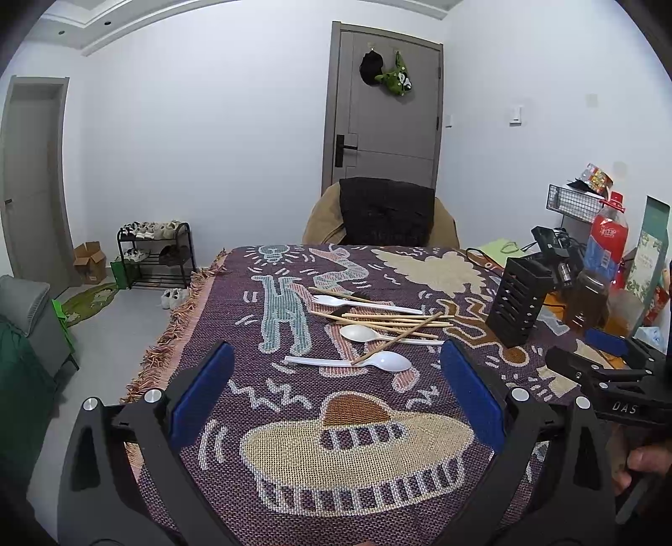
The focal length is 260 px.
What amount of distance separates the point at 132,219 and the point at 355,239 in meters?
1.95

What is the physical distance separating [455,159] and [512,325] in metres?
1.59

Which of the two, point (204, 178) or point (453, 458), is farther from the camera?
point (204, 178)

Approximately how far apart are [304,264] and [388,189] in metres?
0.41

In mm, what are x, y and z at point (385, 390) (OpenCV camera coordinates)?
(55, 134, 259)

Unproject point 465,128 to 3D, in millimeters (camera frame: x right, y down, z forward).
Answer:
(846, -923, 1356)

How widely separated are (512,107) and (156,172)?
233.0cm

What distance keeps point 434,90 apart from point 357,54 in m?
0.63

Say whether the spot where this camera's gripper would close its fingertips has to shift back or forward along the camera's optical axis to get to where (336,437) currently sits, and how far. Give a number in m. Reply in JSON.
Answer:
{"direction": "forward", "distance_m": 0.076}

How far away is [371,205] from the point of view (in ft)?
2.49

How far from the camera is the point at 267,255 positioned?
23.41 inches

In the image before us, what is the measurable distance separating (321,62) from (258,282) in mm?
1705

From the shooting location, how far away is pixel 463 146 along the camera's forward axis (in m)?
1.42

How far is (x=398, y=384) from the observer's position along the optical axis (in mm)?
268

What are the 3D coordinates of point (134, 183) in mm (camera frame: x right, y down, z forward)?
(-1583, -676, 1492)

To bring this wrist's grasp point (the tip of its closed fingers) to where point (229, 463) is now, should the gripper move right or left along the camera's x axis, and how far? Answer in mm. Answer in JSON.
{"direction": "left", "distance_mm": 93}

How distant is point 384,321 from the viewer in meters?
0.38

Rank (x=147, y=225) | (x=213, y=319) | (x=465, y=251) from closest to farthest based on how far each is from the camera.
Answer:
1. (x=213, y=319)
2. (x=465, y=251)
3. (x=147, y=225)

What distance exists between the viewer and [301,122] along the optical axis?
154.9 centimetres

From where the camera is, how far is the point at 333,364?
0.29 meters

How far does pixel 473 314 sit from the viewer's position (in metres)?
0.40

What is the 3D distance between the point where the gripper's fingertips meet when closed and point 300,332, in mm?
230

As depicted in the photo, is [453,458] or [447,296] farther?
[447,296]

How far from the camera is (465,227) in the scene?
1500mm

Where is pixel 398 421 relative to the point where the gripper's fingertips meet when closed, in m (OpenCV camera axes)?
(0.063, 0.117, 0.091)

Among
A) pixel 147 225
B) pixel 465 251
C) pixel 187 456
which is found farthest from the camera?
pixel 147 225

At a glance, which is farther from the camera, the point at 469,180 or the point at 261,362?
the point at 469,180
